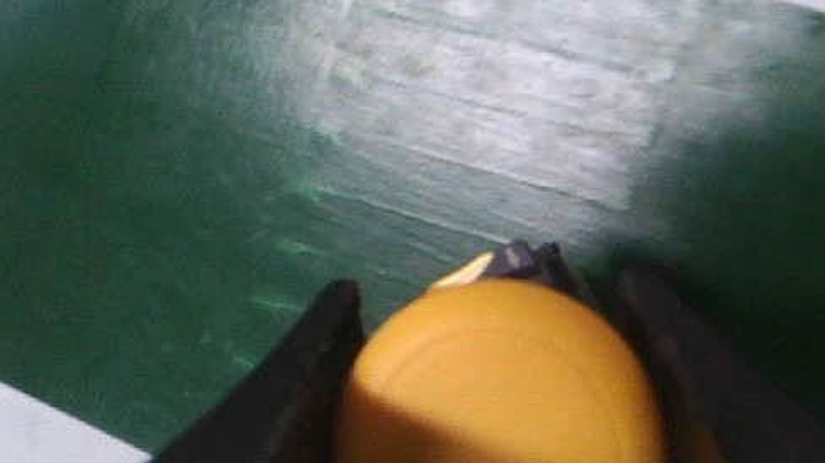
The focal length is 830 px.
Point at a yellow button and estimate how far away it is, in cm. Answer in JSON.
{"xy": [499, 418], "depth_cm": 8.7}
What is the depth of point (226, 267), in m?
0.206
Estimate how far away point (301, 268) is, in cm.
20.1
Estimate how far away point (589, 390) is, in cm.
8.7
